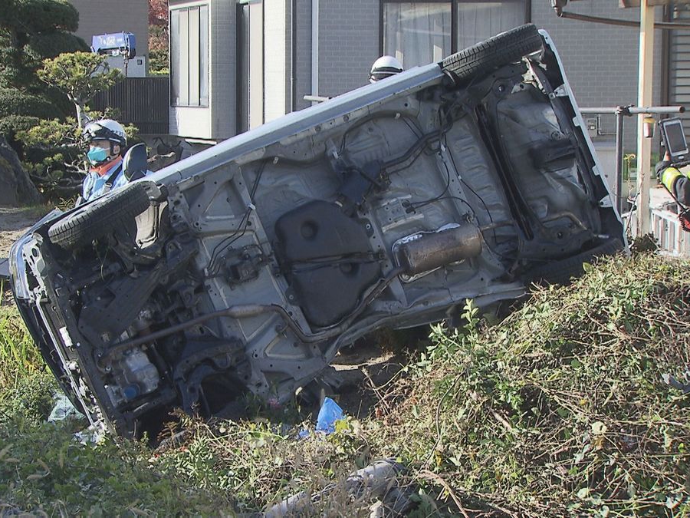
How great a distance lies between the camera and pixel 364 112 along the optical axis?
663 cm

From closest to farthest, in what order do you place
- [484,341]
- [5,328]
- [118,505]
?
[118,505]
[484,341]
[5,328]

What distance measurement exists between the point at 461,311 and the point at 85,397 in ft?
8.14

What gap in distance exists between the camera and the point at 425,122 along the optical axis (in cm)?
691

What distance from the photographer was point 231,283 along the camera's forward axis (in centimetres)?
619

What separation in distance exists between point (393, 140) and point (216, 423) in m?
2.20

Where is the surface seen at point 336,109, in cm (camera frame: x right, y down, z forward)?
(-5, -92, 655)

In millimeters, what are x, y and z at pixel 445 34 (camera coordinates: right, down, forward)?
(1445, -3237, 15470)

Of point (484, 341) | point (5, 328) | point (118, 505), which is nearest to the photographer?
point (118, 505)

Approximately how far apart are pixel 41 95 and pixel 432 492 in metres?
15.0

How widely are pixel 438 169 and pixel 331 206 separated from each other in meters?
0.86

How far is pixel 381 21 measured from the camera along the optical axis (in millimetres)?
15248

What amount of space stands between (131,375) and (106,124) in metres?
2.73

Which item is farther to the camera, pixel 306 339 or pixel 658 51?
pixel 658 51

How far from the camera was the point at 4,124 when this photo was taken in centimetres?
1667

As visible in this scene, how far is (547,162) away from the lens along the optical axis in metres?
7.02

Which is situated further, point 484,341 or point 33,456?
point 484,341

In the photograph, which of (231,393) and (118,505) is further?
(231,393)

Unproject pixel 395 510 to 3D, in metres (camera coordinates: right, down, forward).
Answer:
(0.22, 1.11, 4.72)

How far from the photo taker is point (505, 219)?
7.03 metres

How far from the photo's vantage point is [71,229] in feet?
18.6

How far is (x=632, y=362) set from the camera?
4962mm

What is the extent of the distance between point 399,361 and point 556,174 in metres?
1.66
